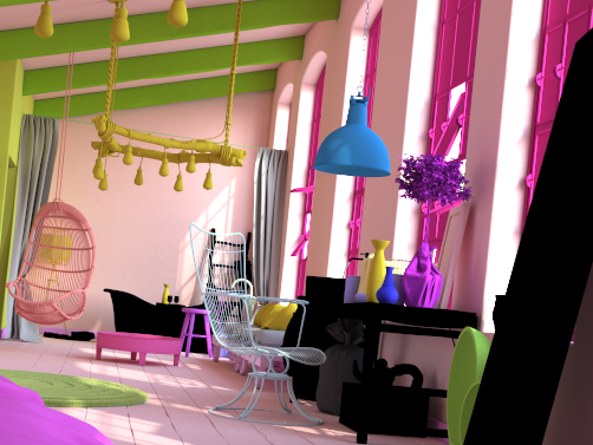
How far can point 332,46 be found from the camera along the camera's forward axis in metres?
11.5

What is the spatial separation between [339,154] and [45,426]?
14.2 ft

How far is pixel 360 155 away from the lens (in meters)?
6.87

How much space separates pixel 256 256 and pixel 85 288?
9.72 feet

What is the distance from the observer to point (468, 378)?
5864 mm

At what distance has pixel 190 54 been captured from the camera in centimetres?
1302

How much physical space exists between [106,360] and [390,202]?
12.7ft

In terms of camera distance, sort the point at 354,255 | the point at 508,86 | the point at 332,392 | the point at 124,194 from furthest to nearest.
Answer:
the point at 124,194 → the point at 354,255 → the point at 332,392 → the point at 508,86

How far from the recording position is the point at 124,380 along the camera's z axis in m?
8.54

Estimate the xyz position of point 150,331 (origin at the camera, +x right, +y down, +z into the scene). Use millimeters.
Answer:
(-1914, 1425, 13637)

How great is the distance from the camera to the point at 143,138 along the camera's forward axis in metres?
10.2

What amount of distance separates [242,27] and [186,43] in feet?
5.56

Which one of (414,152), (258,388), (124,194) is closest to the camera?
(414,152)

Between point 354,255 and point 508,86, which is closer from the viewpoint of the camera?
point 508,86

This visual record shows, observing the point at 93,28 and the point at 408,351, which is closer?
the point at 408,351

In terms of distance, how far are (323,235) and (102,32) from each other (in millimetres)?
3060

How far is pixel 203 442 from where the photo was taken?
211 inches

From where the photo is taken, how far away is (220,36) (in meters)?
12.5

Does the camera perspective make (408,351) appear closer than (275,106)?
Yes

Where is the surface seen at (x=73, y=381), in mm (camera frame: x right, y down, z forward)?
(-1610, 1152, 7480)

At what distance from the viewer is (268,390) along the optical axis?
902 centimetres

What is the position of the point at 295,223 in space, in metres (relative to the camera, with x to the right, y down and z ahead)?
(-0.01, 0.02, 13.09)

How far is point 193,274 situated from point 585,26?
9.92 m
